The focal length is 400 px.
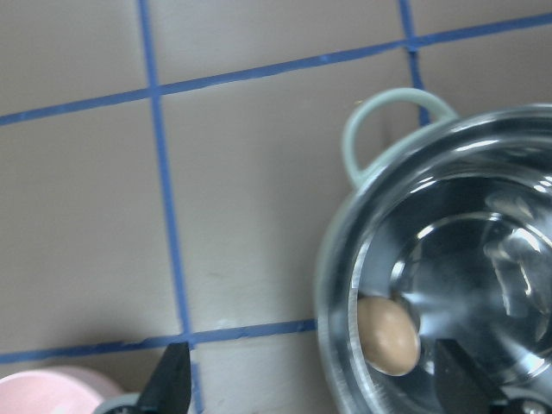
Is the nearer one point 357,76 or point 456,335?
point 456,335

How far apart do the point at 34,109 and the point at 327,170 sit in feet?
1.026

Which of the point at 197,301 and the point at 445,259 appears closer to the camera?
the point at 445,259

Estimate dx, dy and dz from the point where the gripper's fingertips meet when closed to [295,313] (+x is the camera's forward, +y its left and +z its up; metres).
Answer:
(0.236, -0.004, -0.048)

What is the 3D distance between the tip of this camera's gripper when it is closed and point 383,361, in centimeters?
15.8

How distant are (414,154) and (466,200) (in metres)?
0.095

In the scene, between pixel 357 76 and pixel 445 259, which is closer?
pixel 445 259

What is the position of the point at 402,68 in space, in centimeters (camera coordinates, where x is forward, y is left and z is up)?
(40.0, -12.3, 13.8)

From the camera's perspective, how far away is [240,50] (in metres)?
0.410

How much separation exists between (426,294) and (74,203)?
35.5 cm

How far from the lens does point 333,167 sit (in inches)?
15.72

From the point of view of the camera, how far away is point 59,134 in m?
0.416

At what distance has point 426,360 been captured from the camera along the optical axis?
1.104 feet

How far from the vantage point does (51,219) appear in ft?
1.357

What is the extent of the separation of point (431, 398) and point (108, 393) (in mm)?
273

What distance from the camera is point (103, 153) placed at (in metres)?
0.412

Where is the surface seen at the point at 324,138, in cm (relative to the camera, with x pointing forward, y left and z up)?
(40.2, -4.5, 6.8)

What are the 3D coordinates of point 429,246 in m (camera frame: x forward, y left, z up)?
(0.347, -0.131, -0.035)

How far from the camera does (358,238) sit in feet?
0.925

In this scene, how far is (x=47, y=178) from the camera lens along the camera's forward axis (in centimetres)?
41.5

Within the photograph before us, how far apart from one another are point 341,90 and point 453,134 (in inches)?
6.33

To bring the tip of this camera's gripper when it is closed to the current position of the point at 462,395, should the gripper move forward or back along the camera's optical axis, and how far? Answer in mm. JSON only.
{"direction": "back", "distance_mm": 37}

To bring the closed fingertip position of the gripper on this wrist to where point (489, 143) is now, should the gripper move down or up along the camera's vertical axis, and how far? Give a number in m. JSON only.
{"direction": "up", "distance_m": 0.102}

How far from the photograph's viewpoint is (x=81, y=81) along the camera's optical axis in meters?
0.416

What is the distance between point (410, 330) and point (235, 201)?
7.98 inches
